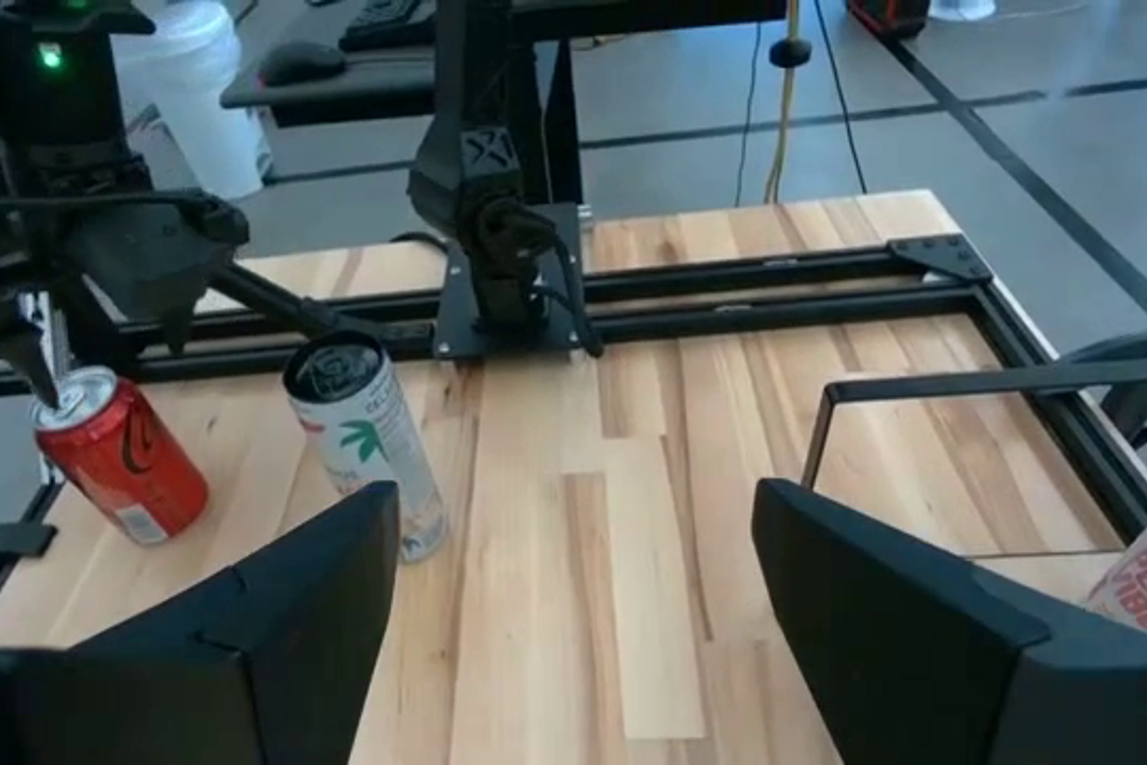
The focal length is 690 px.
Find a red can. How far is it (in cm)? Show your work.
Location: (103, 436)
Opposite edges: (83, 491), (158, 422)
Size in pixels = sqrt((158 - 83)**2 + (491 - 422)**2) = 102 px
True size ~ 6.4 cm
Depth = focal length * true size / size in pixels = 690 * 6.4 / 102 = 43.3 cm
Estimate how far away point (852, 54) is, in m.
2.97
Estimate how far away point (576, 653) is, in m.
0.39
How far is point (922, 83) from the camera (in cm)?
270.0
